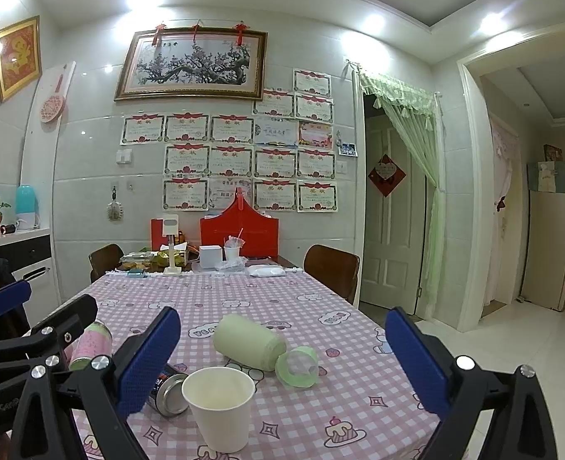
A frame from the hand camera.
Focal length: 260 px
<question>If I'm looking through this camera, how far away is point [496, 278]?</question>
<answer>1903 mm</answer>
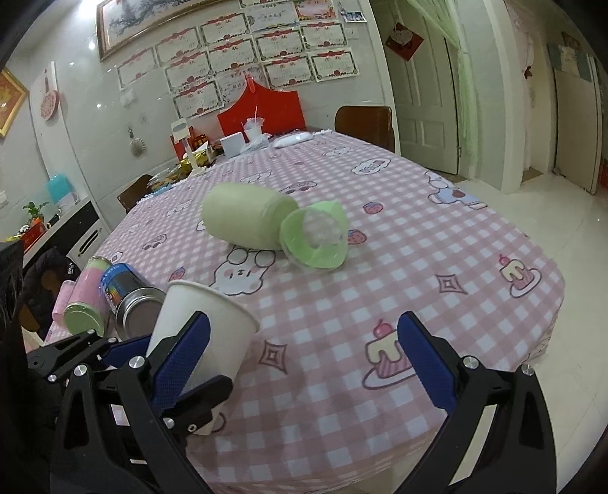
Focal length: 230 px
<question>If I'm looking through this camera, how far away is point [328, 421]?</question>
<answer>115 mm</answer>
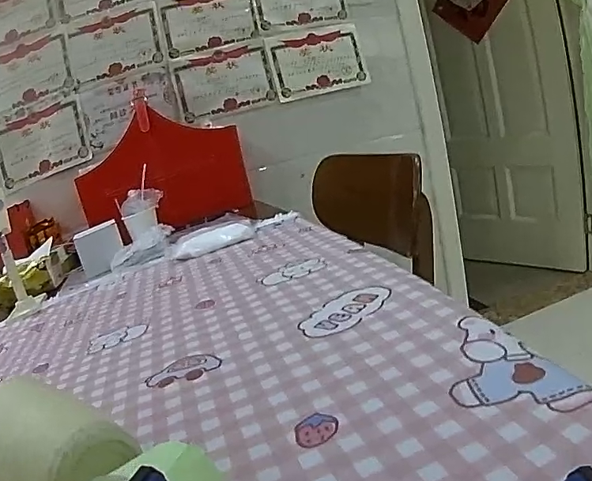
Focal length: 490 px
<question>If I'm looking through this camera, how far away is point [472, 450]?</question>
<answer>213 mm</answer>
